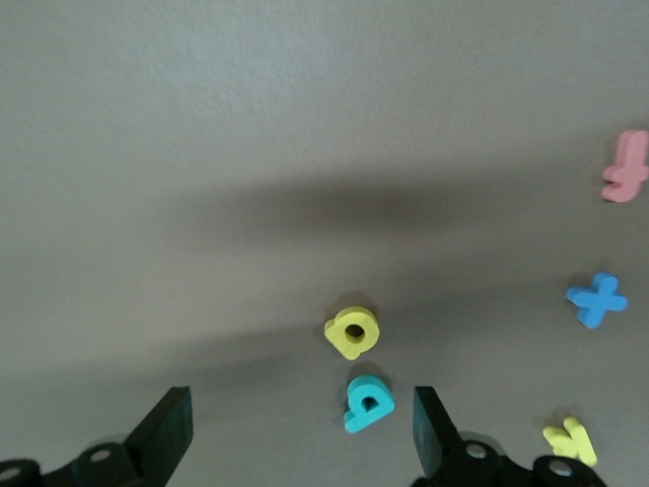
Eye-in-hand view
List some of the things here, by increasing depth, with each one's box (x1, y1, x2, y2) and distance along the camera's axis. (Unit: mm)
pink foam letter: [601, 130, 649, 203]; 184 mm
blue foam letter X: [566, 272, 628, 329]; 204 mm

